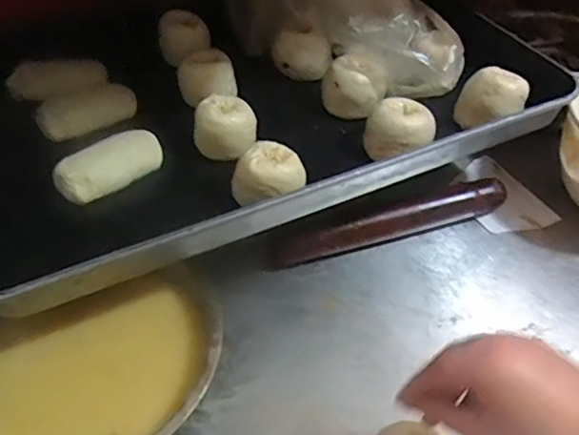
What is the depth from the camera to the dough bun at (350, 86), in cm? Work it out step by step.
Opposite edges: (353, 53), (353, 119)
Physical size across the view ≈ 7.0 cm
Size in pixels = 119 - 53 = 66 px
Focal length ≈ 570 px
Depth = focal length * physical size / size in pixels = 570 * 7.0 / 66 = 60.5 cm
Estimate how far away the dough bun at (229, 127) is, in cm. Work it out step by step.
Opposite edges: (225, 95), (225, 161)
Physical size across the view ≈ 6.3 cm
Size in pixels = 161 - 95 = 66 px
Depth = focal length * physical size / size in pixels = 570 * 6.3 / 66 = 54.4 cm
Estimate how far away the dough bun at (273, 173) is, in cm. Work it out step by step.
Opposite edges: (232, 176), (306, 176)
Physical size across the view ≈ 6.6 cm
Size in pixels = 306 - 232 = 74 px
Depth = focal length * physical size / size in pixels = 570 * 6.6 / 74 = 50.8 cm
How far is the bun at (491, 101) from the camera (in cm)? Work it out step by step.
Opposite edges: (453, 111), (529, 85)
Physical size across the view ≈ 8.2 cm
Size in pixels = sqrt((529 - 453)^2 + (111 - 85)^2) = 80 px
Depth = focal length * physical size / size in pixels = 570 * 8.2 / 80 = 58.4 cm
